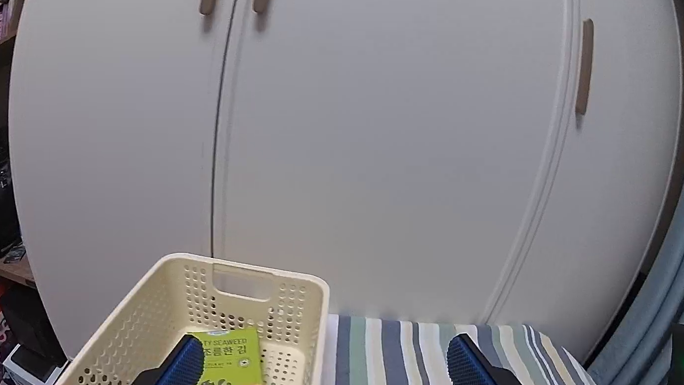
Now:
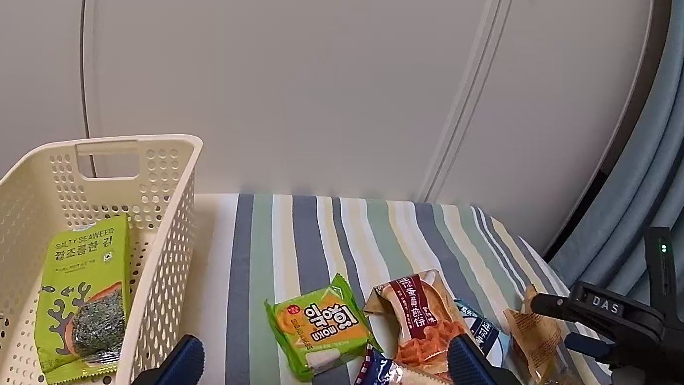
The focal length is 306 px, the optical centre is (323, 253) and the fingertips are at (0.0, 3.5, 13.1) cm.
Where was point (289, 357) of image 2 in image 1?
out of view
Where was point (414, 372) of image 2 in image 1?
out of view
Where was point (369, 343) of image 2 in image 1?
out of view
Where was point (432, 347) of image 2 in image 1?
out of view
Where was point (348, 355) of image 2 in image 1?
out of view
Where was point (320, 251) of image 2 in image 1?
[403, 369]
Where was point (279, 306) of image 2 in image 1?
out of view
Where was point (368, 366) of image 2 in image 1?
out of view
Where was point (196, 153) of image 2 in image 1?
[327, 295]
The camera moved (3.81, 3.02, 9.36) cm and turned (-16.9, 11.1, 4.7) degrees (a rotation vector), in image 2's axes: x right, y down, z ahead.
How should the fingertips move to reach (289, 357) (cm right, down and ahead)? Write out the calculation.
Match in image 1: out of view, so can't triangulate
Estimated depth ≈ 21.0 cm
Right of the camera ≈ -2.4 cm
Down from the camera ≈ 7.5 cm
Offset = (right, down, depth) − fingertips = (-2.4, 7.5, 21.0) − (0.0, 3.5, 13.1) = (-2.4, 4.0, 7.9) cm
Is that point where the fingertips would close? no
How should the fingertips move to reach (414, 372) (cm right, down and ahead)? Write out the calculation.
Match in image 1: out of view, so can't triangulate
Estimated depth ≈ 19.0 cm
Right of the camera ≈ 6.2 cm
Down from the camera ≈ 8.1 cm
Offset = (right, down, depth) − fingertips = (6.2, 8.1, 19.0) − (0.0, 3.5, 13.1) = (6.2, 4.6, 5.9) cm
Is that point where the fingertips would close? no
